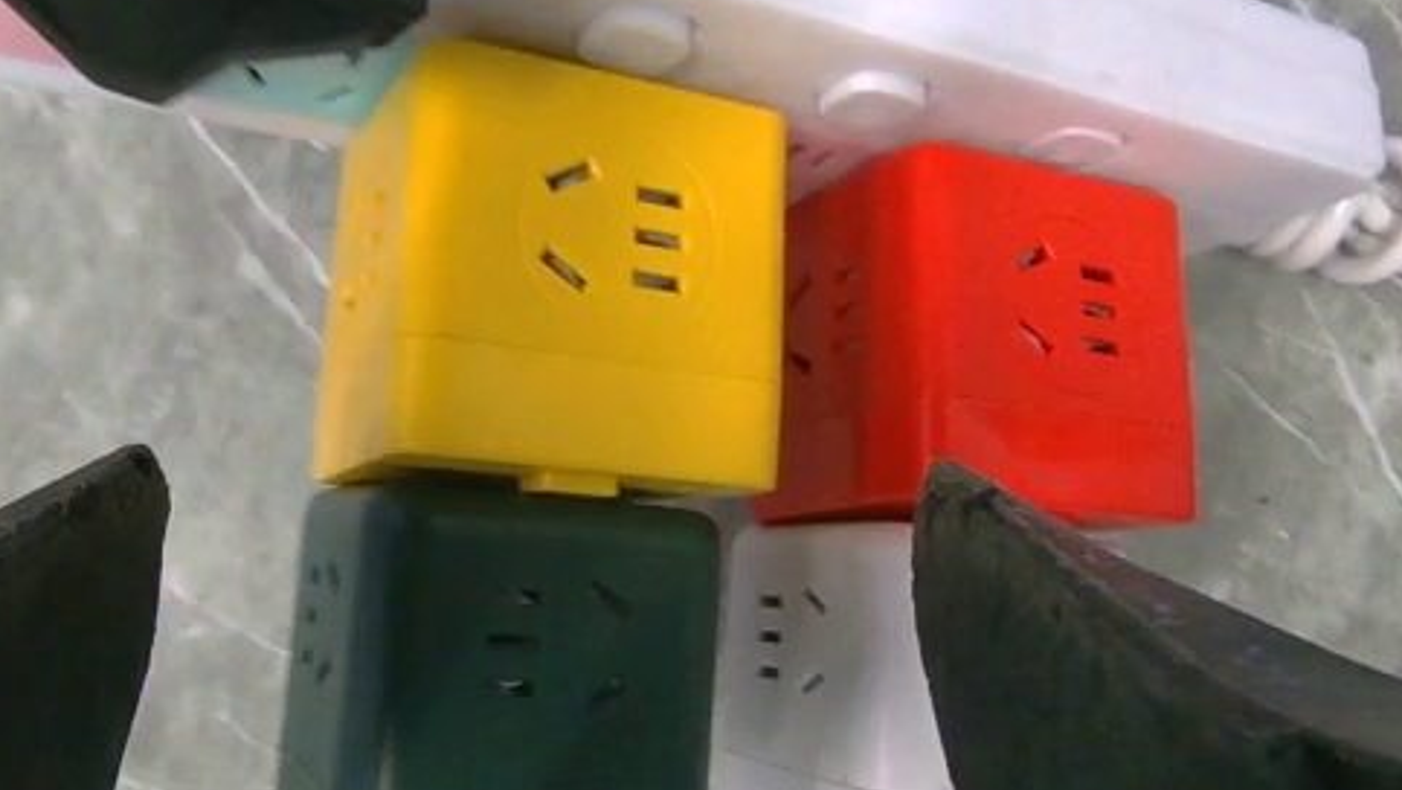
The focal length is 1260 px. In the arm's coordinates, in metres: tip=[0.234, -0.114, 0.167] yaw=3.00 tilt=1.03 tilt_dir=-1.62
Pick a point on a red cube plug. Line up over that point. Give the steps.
Red cube plug: at (988, 341)
Going straight down, the gripper lands at: (568, 482)
Offset right in the image ≈ 0.061 m
Offset up in the image ≈ 0.024 m
Image right, in the arm's axes = (cos(yaw), sin(yaw)) = (cos(3.00), sin(3.00)) = (-0.990, 0.141)
Image up, in the arm's axes = (-sin(yaw), cos(yaw)) = (-0.141, -0.990)
Move = offset right × image right + offset up × image up = 0.061 × (-0.990, 0.141) + 0.024 × (-0.141, -0.990) = (-0.064, -0.015) m
Target = tip + move = (0.234, -0.114) + (-0.064, -0.015) = (0.170, -0.129) m
Length of the move = √((-0.064)² + (-0.015)²) = 0.066 m
Lined up before the move (within 0.02 m)? 0.066 ≥ 0.02, so no
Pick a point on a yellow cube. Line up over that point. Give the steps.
Yellow cube: at (552, 312)
Going straight down, the gripper lands at: (568, 482)
Offset right in the image ≈ -0.002 m
Offset up in the image ≈ 0.023 m
Image right, in the arm's axes = (cos(yaw), sin(yaw)) = (cos(3.00), sin(3.00)) = (-0.990, 0.141)
Image up, in the arm's axes = (-sin(yaw), cos(yaw)) = (-0.141, -0.990)
Move = offset right × image right + offset up × image up = -0.002 × (-0.990, 0.141) + 0.023 × (-0.141, -0.990) = (-0.001, -0.023) m
Target = tip + move = (0.234, -0.114) + (-0.001, -0.023) = (0.233, -0.137) m
Length of the move = √((-0.001)² + (-0.023)²) = 0.023 m
Lined up before the move (within 0.02 m)? 0.023 ≥ 0.02, so no
